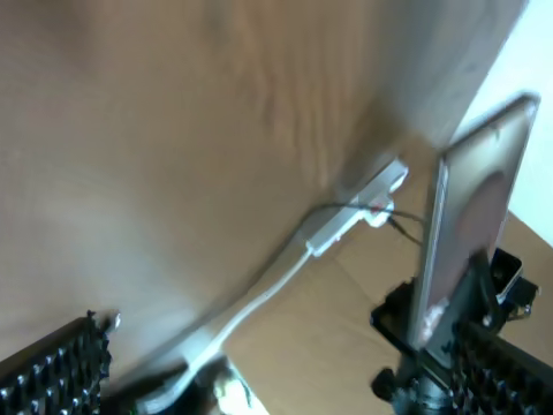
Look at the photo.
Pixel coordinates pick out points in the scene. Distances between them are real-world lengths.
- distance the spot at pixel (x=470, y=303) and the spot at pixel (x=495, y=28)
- The direct distance between the spot at pixel (x=470, y=303) and the spot at pixel (x=495, y=28) works out to 14.5 inches.
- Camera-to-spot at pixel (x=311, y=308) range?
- The distance between the lens and the spot at pixel (x=311, y=308) is 38.6 inches.
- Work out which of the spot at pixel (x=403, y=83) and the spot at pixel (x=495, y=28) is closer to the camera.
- For the spot at pixel (x=403, y=83) versus the spot at pixel (x=495, y=28), closer to the camera is the spot at pixel (x=403, y=83).
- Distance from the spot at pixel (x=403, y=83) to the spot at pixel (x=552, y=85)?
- Measured point to point, the spot at pixel (x=552, y=85) and the spot at pixel (x=403, y=83) are 12.6 inches apart.
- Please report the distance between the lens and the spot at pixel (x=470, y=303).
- The camera sees the spot at pixel (x=470, y=303) at a depth of 9.9 inches.
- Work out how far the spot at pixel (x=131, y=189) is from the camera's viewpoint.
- Measured from the camera, the spot at pixel (x=131, y=189) is 7.9 inches away.
